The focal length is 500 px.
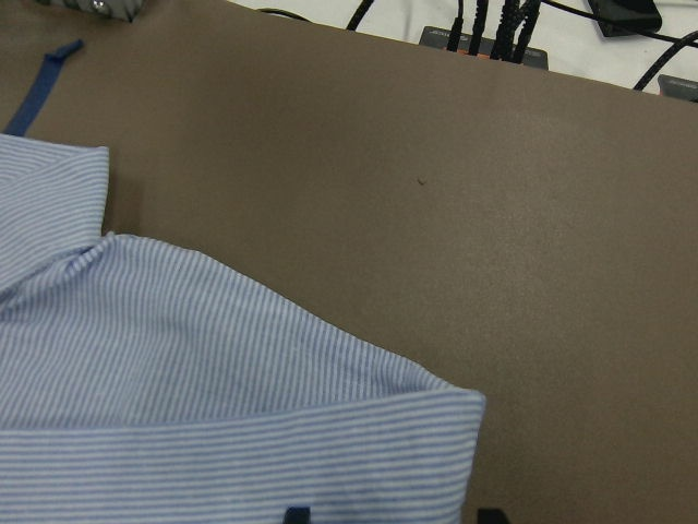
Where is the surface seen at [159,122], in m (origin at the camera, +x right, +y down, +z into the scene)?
(-0.089, -0.064, 0.234)

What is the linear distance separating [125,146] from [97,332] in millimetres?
86

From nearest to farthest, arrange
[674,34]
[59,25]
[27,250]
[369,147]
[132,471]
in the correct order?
[132,471], [27,250], [369,147], [59,25], [674,34]

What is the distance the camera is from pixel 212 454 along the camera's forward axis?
17.7cm

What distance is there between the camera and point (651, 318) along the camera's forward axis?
20.5 centimetres

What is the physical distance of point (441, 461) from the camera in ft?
0.57

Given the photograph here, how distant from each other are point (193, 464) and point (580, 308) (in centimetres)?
16.0

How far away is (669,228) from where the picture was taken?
222 mm

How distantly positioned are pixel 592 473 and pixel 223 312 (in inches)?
5.84

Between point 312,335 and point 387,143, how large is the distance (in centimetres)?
9.8

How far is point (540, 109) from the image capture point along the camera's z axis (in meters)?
0.24

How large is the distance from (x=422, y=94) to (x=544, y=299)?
0.11 metres

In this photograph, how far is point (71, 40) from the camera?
0.25 meters

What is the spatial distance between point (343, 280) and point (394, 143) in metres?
0.07

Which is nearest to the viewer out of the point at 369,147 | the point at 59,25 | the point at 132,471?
the point at 132,471

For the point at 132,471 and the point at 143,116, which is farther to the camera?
the point at 143,116

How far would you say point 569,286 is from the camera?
21.0cm

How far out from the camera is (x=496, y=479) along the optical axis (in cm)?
17.8

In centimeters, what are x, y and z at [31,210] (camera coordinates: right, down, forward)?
(-13.2, -2.1, 20.8)

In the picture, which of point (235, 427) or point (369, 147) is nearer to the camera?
point (235, 427)

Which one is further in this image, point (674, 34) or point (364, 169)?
point (674, 34)

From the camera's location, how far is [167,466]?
6.87 inches

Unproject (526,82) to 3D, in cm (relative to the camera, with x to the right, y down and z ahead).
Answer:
(8.8, -8.9, 25.1)
